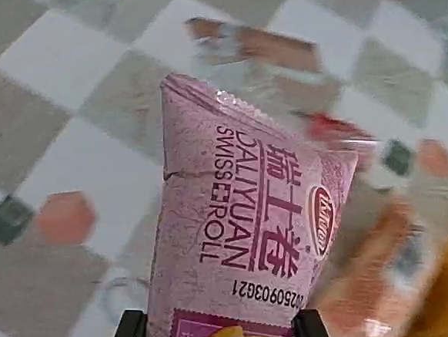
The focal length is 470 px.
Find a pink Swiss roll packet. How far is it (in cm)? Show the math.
Position in the image: (254, 199)
Edges: (151, 275), (313, 287)
Apparent size = sqrt((313 - 151)**2 + (287 - 275)**2) = 162 px
True size ~ 3.8 cm
Distance = focal length * true size / apparent size = 470 * 3.8 / 162 = 11.0 cm
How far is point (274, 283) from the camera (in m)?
0.104
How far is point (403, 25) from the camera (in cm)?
35.0
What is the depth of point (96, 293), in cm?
22.7
